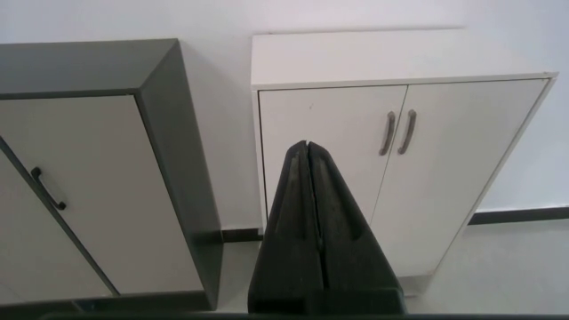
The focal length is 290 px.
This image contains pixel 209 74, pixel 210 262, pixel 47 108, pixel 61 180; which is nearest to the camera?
pixel 47 108

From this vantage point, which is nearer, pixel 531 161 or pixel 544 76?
pixel 544 76

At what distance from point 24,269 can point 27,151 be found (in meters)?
0.418

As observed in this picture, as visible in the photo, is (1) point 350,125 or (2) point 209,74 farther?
(2) point 209,74

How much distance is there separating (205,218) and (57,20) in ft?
1.840

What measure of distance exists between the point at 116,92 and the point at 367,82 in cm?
37.8

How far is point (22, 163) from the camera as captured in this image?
0.521 m

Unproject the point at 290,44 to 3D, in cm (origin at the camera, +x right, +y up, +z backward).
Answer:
(1.6, 23.7, -59.9)

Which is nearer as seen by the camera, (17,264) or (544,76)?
(544,76)

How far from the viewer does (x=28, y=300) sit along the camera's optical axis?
83.5 cm

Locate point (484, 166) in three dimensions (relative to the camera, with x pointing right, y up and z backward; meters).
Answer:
(0.401, -0.007, -0.589)

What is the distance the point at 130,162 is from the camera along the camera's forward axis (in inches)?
20.62

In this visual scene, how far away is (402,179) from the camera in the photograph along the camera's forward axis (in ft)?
1.969

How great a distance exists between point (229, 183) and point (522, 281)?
1.032 meters

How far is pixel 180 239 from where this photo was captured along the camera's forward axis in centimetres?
67.9

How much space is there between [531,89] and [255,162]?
25.25 inches

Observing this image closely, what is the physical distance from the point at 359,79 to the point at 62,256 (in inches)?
30.04

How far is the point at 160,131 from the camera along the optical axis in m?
0.517

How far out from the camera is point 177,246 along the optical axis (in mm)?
695

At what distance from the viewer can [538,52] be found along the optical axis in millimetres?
742

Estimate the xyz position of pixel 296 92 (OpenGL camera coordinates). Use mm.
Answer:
(22, 108, -459)

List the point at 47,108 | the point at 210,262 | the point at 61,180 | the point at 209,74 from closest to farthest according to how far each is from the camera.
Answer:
the point at 47,108
the point at 61,180
the point at 209,74
the point at 210,262

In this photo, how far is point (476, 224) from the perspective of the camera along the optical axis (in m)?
1.141
